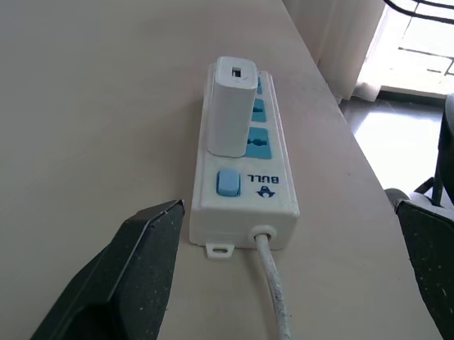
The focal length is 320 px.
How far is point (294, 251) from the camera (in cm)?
19.4
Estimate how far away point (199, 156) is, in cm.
18.9
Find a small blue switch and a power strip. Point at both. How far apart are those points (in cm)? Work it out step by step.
Small blue switch: pixel (228, 179), depth ~ 17.2 cm
Power strip: pixel (244, 197), depth ~ 16.9 cm
Offset in the image plane ~ 1.3 cm
Depth offset = 17.2 - 16.9 = 0.3 cm
Straight-line distance = sqrt(offset in the image plane**2 + depth offset**2) = sqrt(1.3**2 + 0.3**2) = 1.3 cm
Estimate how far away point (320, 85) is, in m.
0.36
